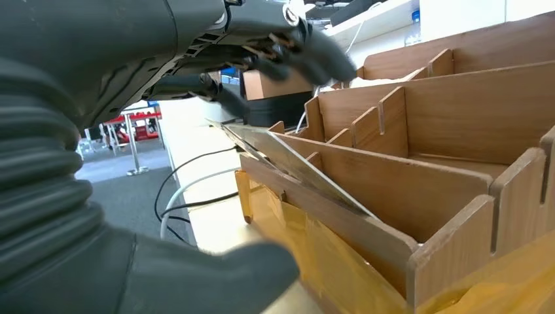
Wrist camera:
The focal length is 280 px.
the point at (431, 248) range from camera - 0.08 m
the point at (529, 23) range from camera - 0.16 m
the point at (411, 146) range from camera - 0.20 m
